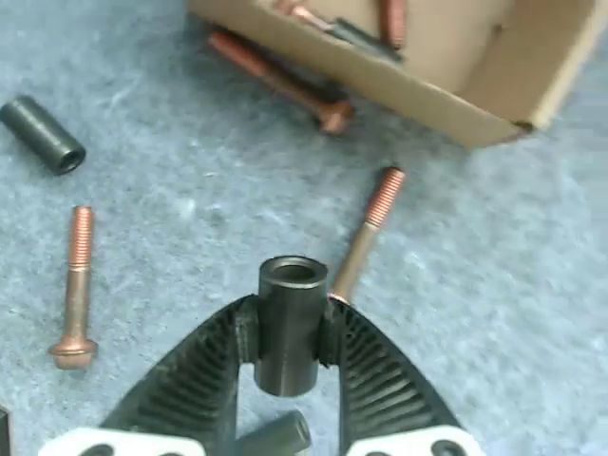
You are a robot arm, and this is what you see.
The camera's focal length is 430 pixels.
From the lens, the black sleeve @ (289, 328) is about 110 mm away.
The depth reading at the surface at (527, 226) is 202 mm.
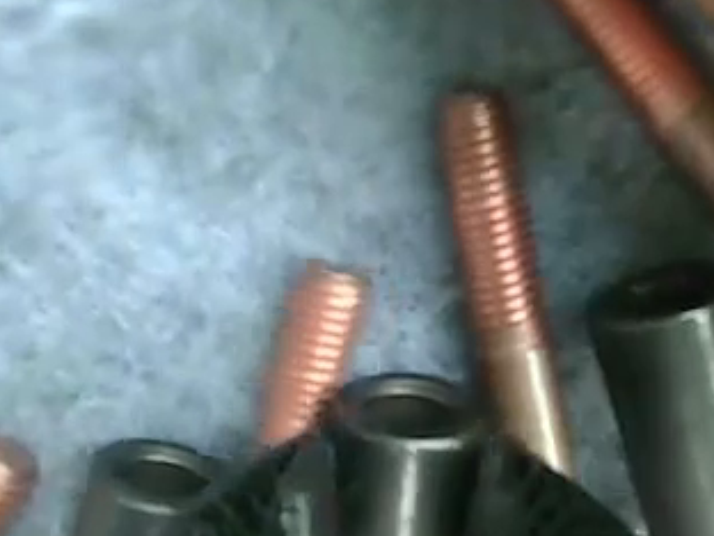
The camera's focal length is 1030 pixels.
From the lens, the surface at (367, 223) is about 123 mm away.
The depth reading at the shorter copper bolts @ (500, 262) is 117 mm.
